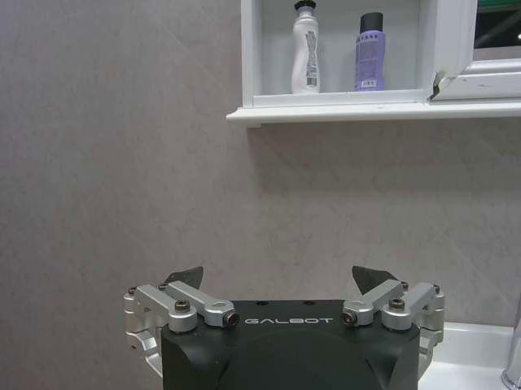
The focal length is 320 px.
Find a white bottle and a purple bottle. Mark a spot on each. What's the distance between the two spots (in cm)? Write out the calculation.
White bottle: at (306, 75), depth ~ 49.4 cm
Purple bottle: at (371, 38), depth ~ 47.0 cm
Difference across the image ~ 10.5 cm
Depth difference = 49.4 - 47.0 = 2.4 cm
Total distance = sqrt(difference across the image**2 + depth difference**2) = sqrt(10.5**2 + 2.4**2) = 10.8 cm
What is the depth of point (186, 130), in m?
0.621
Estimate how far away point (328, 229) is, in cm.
59.7
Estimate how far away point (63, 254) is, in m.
0.709
